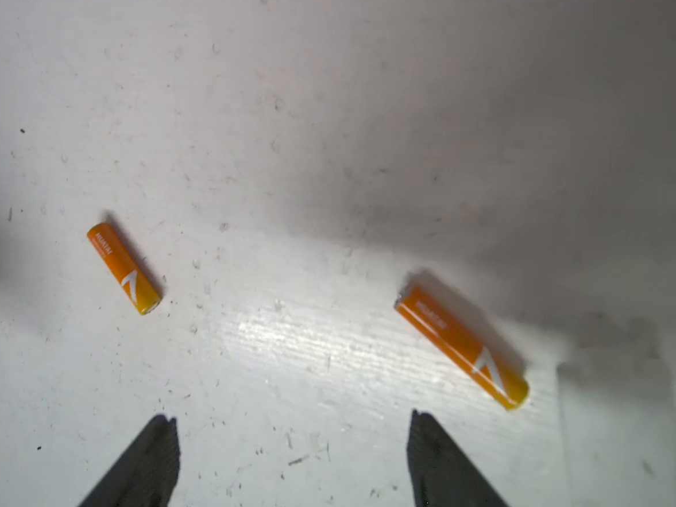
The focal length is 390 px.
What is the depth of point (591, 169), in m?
0.103
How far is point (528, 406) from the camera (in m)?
0.120
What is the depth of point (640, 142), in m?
0.098
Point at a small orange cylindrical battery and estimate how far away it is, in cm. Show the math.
Position in the image: (131, 279)
Edges: (95, 226), (152, 308)
Apparent size = √((152 − 95)² + (308 − 226)²) = 100 px
True size ≈ 4.3 cm
Distance from the camera = focal length × true size / apparent size = 390 × 4.3 / 100 = 16.8 cm
